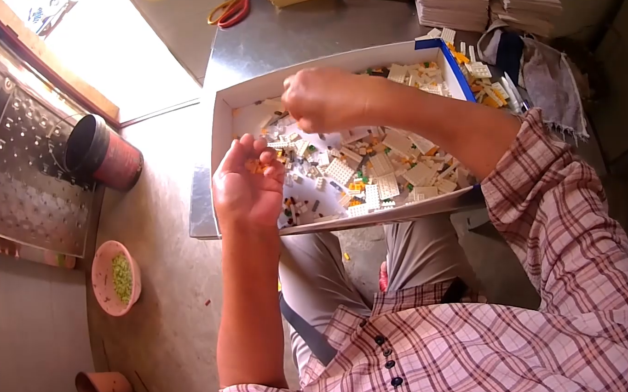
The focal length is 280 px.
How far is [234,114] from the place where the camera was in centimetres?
43.8

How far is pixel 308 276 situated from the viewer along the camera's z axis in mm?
530

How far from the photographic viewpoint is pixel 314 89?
0.284 meters

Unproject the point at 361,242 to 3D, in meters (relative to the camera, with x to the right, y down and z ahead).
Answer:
(0.171, 0.172, 1.013)

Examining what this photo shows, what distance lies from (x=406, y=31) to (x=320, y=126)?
1.061 ft

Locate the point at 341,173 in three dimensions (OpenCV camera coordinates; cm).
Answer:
(3.7, -3.0, 37.5)

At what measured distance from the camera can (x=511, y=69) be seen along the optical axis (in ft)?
1.166

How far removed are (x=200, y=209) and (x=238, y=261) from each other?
170 mm

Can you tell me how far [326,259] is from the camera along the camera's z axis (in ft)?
1.868

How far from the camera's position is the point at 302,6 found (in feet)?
1.683

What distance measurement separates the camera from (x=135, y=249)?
1226 mm

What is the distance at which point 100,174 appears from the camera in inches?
44.34

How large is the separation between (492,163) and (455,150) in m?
0.042

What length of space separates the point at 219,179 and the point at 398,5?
1.688ft

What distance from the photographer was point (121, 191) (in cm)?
135.7

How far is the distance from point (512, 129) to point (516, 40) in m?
0.257

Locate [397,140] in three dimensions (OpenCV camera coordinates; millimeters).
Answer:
(113, -74, 365)

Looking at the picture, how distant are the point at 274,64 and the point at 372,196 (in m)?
0.291
